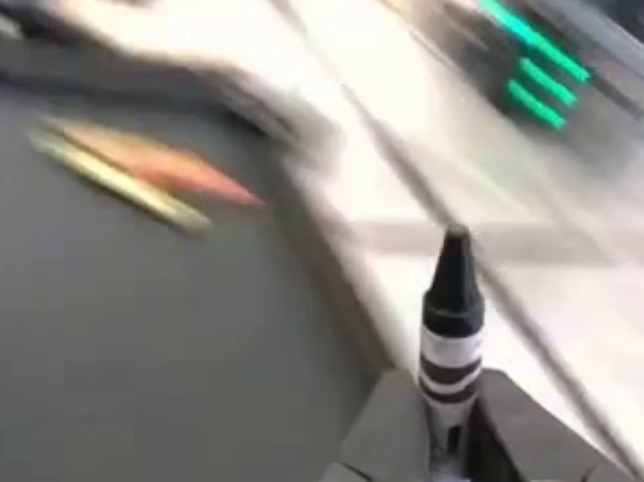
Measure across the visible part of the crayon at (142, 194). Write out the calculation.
Physical size ≈ 13.7 cm
Opposite edges: (35, 136), (204, 227)
Size in pixels = sqrt((204 - 35)^2 + (227 - 136)^2) = 192 px
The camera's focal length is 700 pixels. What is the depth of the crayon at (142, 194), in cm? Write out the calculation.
Depth = focal length * physical size / size in pixels = 700 * 13.7 / 192 = 49.9 cm
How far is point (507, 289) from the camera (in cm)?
215.0
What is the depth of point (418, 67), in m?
3.380
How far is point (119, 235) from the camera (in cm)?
44.1
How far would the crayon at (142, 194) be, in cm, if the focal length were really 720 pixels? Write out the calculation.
Depth = focal length * physical size / size in pixels = 720 * 13.7 / 192 = 51.4 cm
